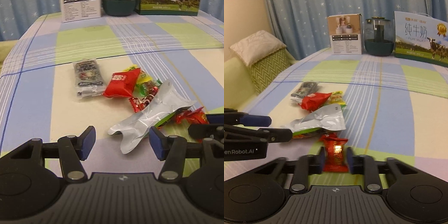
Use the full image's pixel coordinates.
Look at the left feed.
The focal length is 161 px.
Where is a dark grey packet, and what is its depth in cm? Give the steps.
Position in the image: (87, 77)
Opposite edges: (75, 80), (101, 76)
Size in pixels = √((101 - 75)² + (80 - 76)²) = 26 px
Actual size ≈ 4.1 cm
Distance from the camera = focal length × actual size / size in pixels = 161 × 4.1 / 26 = 25.4 cm
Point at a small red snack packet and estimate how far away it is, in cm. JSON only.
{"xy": [189, 115], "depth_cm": 19.0}
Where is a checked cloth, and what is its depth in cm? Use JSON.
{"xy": [170, 45], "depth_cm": 36.9}
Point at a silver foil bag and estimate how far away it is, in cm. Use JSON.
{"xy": [149, 118], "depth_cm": 18.2}
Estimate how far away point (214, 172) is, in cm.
5.6
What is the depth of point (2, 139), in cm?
17.2
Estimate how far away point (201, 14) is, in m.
0.64
